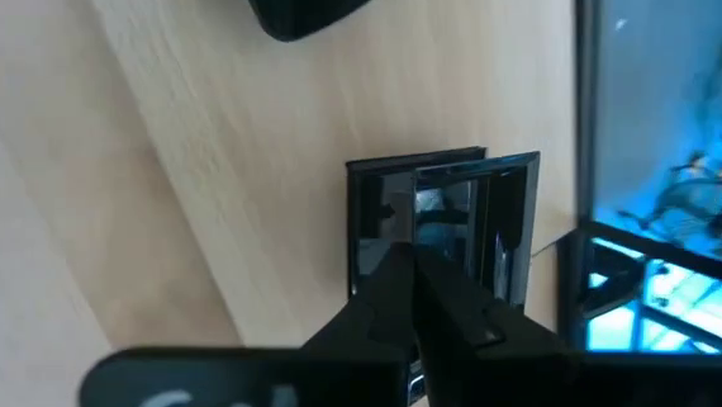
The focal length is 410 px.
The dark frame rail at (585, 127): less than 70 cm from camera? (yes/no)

yes

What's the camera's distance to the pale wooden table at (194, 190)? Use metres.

0.152

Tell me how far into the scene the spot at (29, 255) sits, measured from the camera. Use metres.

0.134

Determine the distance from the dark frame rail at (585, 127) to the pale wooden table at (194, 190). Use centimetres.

24.7

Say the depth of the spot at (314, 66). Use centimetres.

16.9

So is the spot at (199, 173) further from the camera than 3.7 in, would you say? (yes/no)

yes

